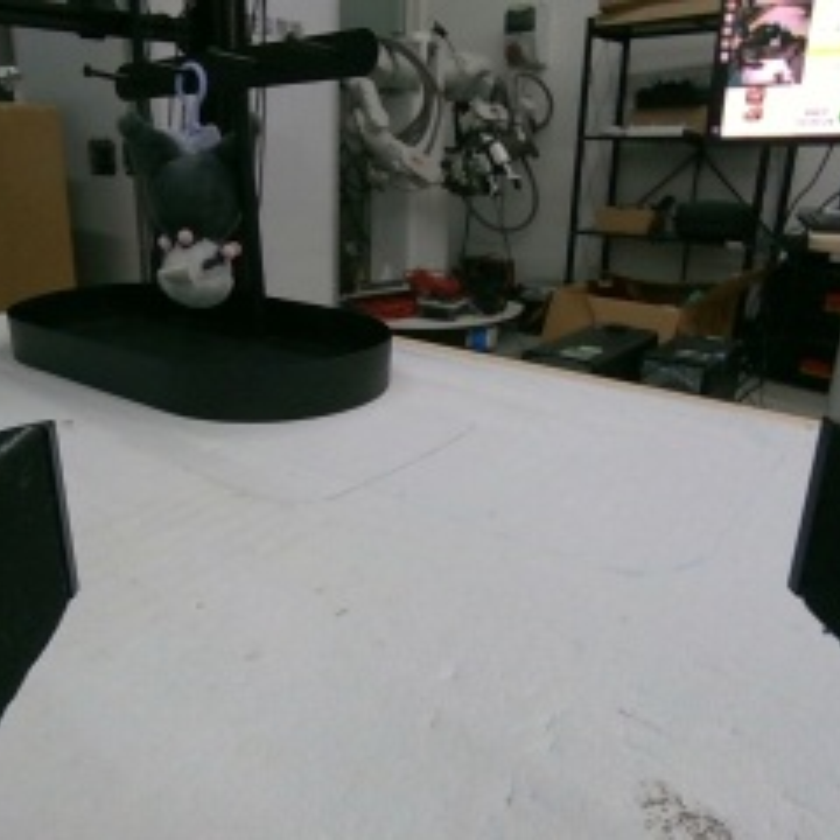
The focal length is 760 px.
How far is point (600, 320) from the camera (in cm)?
258.9
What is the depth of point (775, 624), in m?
0.23
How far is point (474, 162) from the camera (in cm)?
300.9
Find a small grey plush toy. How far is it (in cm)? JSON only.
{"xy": [187, 173], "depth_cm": 48.9}
